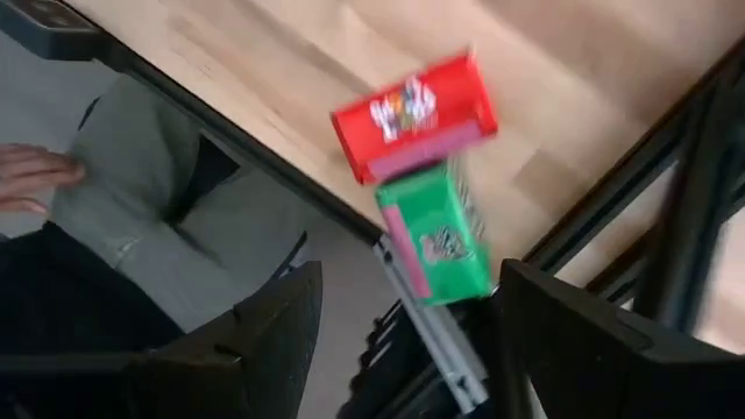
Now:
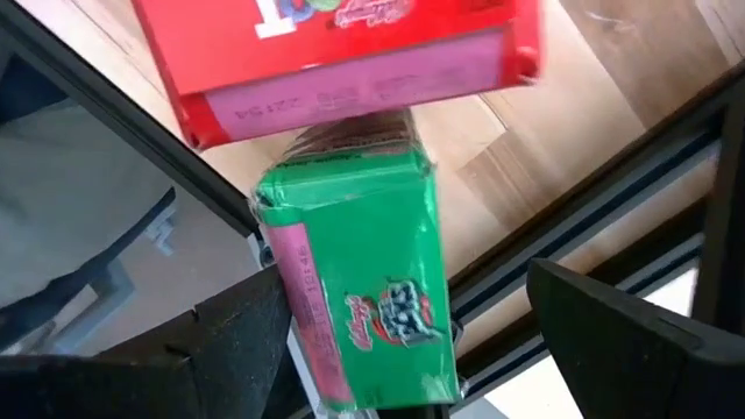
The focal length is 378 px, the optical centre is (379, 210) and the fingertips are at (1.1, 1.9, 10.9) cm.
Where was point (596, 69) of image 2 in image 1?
[593, 101]
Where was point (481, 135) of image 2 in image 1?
[519, 158]
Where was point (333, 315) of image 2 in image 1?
[415, 248]
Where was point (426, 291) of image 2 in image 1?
[458, 229]
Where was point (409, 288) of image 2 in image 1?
[448, 227]
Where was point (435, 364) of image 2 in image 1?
[473, 269]
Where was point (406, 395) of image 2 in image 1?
[461, 290]
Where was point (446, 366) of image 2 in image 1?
[480, 270]
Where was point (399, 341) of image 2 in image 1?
[449, 257]
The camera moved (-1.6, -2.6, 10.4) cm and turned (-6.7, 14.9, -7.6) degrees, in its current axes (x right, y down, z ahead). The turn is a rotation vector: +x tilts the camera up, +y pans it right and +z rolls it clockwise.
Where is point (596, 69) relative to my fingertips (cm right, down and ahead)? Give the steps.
Same point in image 1: (593, 101)
Lens distortion: small
Corrected for the turn = (593, 101) rotated by (6.7, -14.9, 7.6) degrees = (497, 87)
Shift in x = 497 - 596 = -99 px
Pixels from centre = 497 - 379 = 118 px
Depth = (focal length · move right - pixels from centre · move ahead) / shift = (378 · (-1.6) - 118 · 10.4) / (-99) = (-604.8 - 1227.2) / (-99) = -1832 / (-99) = 18.5 cm
Right of the camera = (x - centre x) · depth / focal length = (596 - 379) · 18.5 / 378 = 10.6 cm
Down from the camera = (y - centre y) · depth / focal length = (69 - 210) · 18.5 / 378 = -6.9 cm
From the fingertips = (right, down, depth) - fingertips = (10.6, -6.9, 18.5) - (1.1, 1.9, 10.9) = (9.5, -8.8, 7.6) cm
Between the fingers? no
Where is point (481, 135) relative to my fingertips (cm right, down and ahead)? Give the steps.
Same point in image 1: (519, 158)
Lens distortion: small
Corrected for the turn = (519, 158) rotated by (6.7, -14.9, 7.6) degrees = (425, 129)
Shift in x = 425 - 481 = -56 px
Pixels from centre = 425 - 379 = 46 px
Depth = (focal length · move right - pixels from centre · move ahead) / shift = (378 · (-1.6) - 46 · 10.4) / (-56) = (-604.8 - 478.4) / (-56) = -1083.2 / (-56) = 19.3 cm
Right of the camera = (x - centre x) · depth / focal length = (481 - 379) · 19.3 / 378 = 5.2 cm
Down from the camera = (y - centre y) · depth / focal length = (135 - 210) · 19.3 / 378 = -3.8 cm
From the fingertips = (right, down, depth) - fingertips = (5.2, -3.8, 19.3) - (1.1, 1.9, 10.9) = (4.1, -5.7, 8.4) cm
Between the fingers? no
